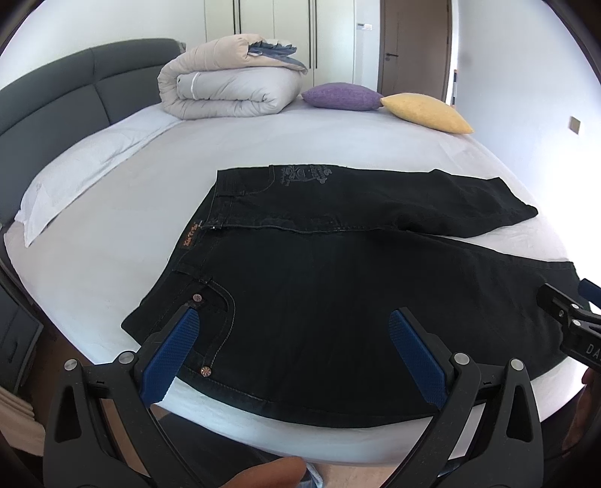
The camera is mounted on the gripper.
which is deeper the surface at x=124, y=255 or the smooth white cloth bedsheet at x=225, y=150 the smooth white cloth bedsheet at x=225, y=150
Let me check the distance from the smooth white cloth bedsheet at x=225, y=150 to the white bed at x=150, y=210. around 32.8cm
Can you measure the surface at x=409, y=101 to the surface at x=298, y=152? around 76.6cm
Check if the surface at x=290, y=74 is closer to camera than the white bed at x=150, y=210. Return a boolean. false
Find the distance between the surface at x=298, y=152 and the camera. around 61.5cm
